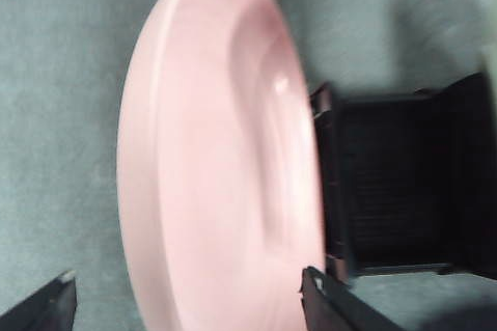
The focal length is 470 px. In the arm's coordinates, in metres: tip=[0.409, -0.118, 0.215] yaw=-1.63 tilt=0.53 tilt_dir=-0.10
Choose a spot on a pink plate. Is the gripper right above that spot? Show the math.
Pink plate: at (220, 195)
Spot straight below the gripper: (189, 270)
Error right in the image: about 0.018 m
Error up in the image: about 0.038 m
Image right, in the arm's axes = (cos(yaw), sin(yaw)) = (cos(-1.63), sin(-1.63)) = (-0.059, -0.998)
Image up, in the arm's axes = (-sin(yaw), cos(yaw)) = (0.998, -0.059)
Move = error right * image right + error up * image up = 0.018 * (-0.059, -0.998) + 0.038 * (0.998, -0.059) = (0.037, -0.020) m
Target = tip + move = (0.409, -0.118) + (0.037, -0.020) = (0.446, -0.138) m
Distance to move = sqrt(0.037^2 + (-0.020)^2) = 0.042 m
Lined up (within 0.02 m)? 0.042 >= 0.02, so no
